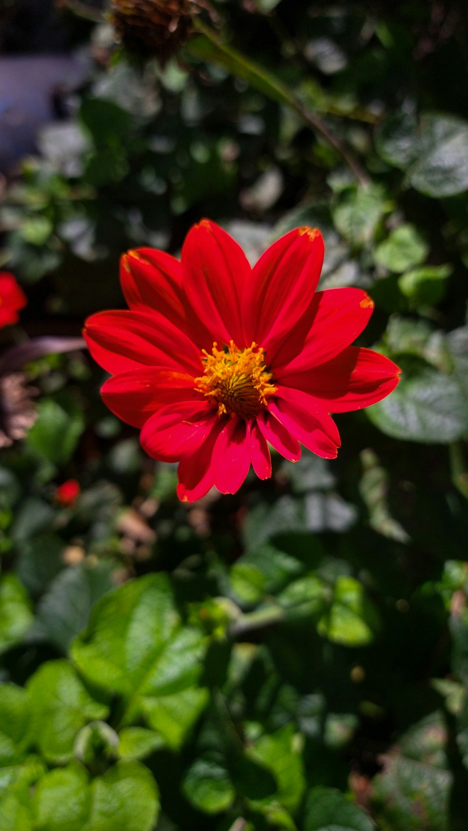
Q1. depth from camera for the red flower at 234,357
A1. approximately 0.185 m

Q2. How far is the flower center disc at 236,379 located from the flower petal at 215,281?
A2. approximately 0.024 m

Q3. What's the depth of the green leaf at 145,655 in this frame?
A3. approximately 0.195 m

